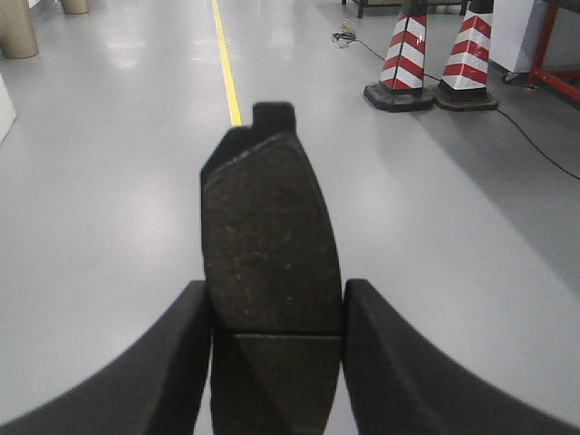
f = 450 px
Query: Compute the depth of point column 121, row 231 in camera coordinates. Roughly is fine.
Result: 170 cm
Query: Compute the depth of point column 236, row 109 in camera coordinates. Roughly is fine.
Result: 258 cm
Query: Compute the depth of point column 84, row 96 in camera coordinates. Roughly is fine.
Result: 277 cm
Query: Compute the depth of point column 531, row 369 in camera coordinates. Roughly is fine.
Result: 123 cm
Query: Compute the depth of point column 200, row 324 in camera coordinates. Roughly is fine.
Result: 11 cm
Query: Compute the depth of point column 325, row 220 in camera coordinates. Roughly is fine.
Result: 12 cm
